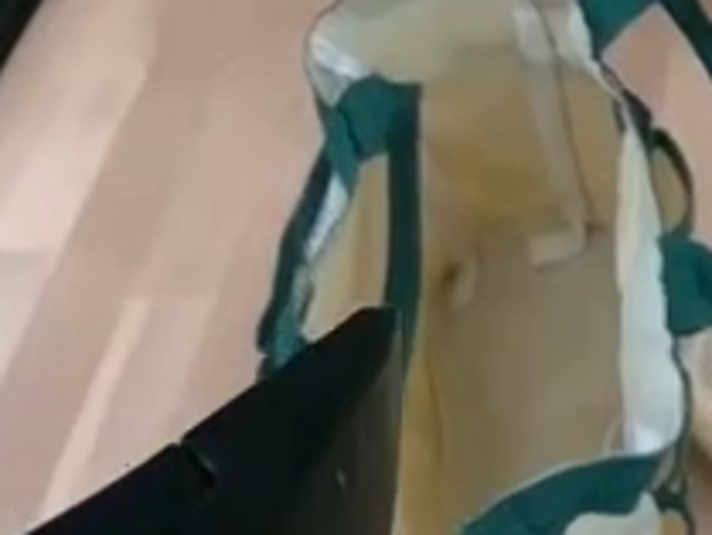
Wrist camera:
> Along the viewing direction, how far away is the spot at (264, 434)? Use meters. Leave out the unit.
0.078
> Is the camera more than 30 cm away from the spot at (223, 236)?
yes
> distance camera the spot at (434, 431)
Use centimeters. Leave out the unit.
42.7
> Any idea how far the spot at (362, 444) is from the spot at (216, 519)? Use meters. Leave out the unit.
0.020
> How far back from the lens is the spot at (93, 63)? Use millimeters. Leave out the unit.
636
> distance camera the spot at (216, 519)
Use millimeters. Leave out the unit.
67
